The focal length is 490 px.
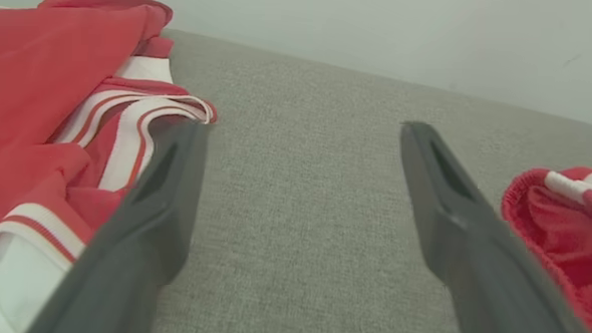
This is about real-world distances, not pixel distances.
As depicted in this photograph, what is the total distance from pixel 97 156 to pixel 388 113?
203 mm

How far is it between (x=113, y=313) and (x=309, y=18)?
1.842 feet

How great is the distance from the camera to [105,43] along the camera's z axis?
0.31 metres

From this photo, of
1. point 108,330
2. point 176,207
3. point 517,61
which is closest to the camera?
point 108,330

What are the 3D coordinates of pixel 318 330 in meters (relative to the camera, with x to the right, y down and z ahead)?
(0.010, 0.066, 0.207)

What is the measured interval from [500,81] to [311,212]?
44.5 cm

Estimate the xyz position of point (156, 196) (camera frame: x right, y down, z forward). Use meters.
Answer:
(-0.024, 0.005, 0.086)

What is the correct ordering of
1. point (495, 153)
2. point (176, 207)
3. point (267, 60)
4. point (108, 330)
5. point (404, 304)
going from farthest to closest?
point (267, 60)
point (495, 153)
point (404, 304)
point (176, 207)
point (108, 330)

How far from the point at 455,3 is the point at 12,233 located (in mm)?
526

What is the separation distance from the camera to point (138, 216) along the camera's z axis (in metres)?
0.08

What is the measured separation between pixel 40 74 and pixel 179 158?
0.701 ft

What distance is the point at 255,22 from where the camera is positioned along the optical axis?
600 millimetres

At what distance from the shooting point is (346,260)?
23.7 cm

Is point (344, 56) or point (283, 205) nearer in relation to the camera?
point (283, 205)

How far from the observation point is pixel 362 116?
348 mm

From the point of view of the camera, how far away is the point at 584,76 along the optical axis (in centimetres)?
58.9

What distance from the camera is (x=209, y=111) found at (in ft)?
0.95

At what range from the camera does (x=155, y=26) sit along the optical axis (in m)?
0.36

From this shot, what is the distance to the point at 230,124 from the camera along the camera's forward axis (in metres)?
0.31

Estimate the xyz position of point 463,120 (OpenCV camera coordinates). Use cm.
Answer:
(12.8, -3.5, 37.3)

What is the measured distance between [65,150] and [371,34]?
444 millimetres

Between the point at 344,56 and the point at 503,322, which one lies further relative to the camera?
the point at 344,56

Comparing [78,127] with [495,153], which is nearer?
[78,127]
